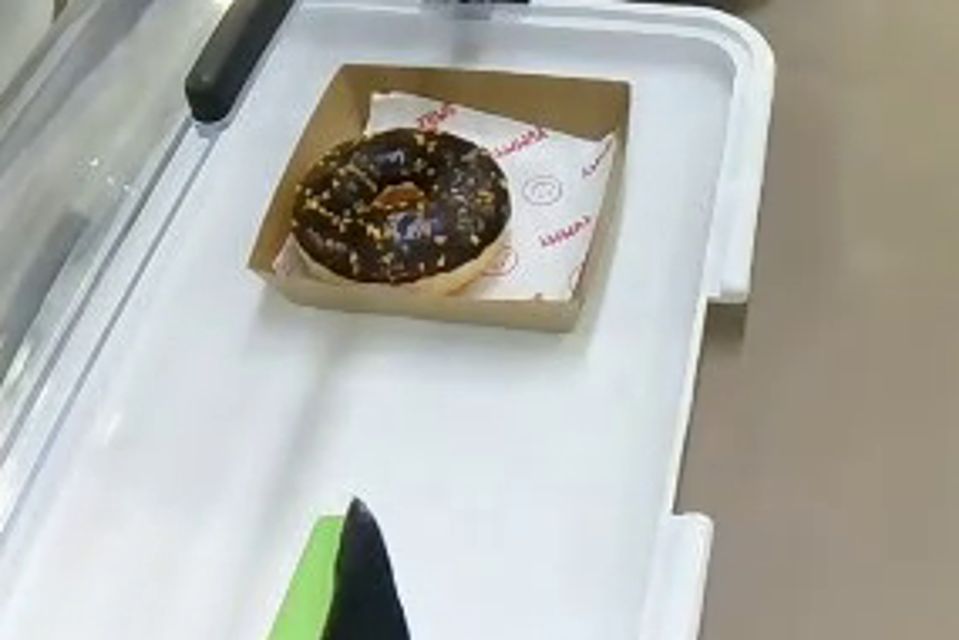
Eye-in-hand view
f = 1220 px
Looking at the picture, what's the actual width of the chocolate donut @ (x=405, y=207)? 9.0 centimeters.
